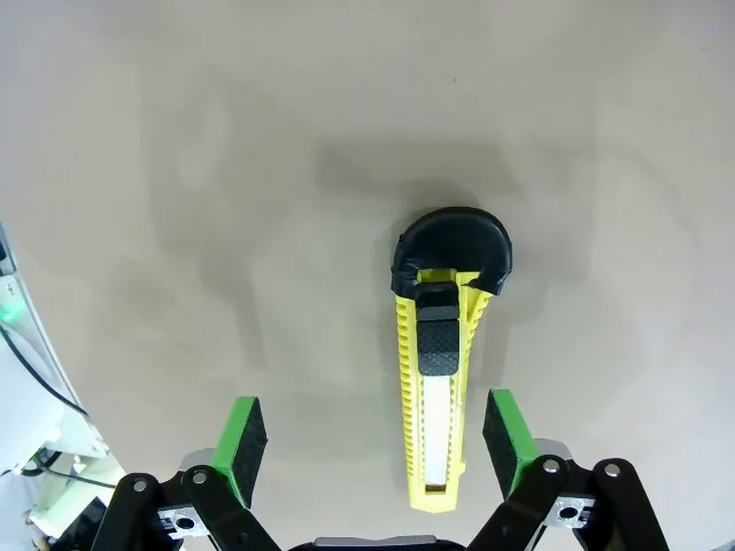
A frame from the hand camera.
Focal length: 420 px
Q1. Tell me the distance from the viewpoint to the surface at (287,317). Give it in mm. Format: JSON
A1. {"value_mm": 152}

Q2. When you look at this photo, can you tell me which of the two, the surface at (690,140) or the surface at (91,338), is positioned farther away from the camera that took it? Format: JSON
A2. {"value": "surface at (91,338)"}

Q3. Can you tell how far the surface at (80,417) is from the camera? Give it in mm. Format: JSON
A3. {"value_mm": 379}

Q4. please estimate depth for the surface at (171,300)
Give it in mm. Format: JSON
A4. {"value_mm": 152}

